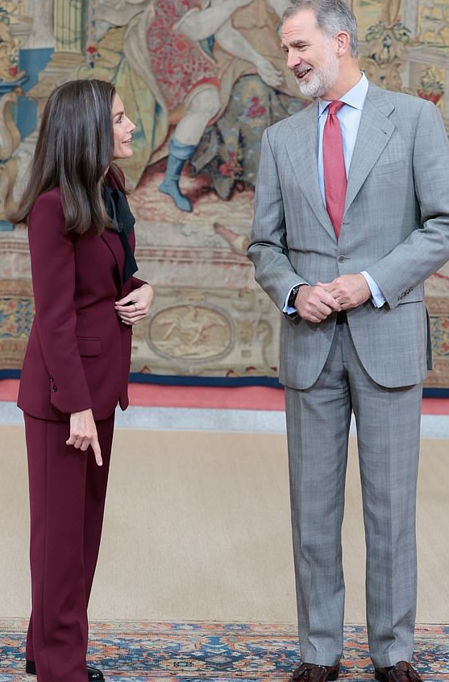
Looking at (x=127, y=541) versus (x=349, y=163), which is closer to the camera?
(x=349, y=163)

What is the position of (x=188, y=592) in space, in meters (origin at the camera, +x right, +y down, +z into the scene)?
(-0.16, 1.09, 9.15)

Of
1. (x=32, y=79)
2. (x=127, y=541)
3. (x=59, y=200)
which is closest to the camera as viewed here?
(x=59, y=200)

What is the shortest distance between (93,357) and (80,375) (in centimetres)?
25

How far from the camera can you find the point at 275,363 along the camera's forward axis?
15569 millimetres

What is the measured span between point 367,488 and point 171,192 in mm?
8383

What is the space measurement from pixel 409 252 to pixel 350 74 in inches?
26.7

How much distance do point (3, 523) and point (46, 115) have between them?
473 cm

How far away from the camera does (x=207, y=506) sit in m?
11.7

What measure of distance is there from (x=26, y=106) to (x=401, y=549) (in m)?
8.56

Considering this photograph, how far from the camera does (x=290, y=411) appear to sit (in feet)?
23.7

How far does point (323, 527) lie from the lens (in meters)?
7.08

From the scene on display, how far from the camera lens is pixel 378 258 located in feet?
22.5

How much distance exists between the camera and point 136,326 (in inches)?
604

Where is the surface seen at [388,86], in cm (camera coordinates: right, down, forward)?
(117, -181, 1507)

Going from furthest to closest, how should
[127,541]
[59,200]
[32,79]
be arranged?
[32,79]
[127,541]
[59,200]

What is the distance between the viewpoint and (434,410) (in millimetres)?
15479

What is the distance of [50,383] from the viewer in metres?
6.37

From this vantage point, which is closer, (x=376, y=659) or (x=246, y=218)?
(x=376, y=659)

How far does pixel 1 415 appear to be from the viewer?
1526 cm

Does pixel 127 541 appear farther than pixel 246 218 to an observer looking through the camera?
No

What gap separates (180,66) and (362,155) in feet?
27.8

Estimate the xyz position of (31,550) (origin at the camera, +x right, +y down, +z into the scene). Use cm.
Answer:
(-61, 66, 665)
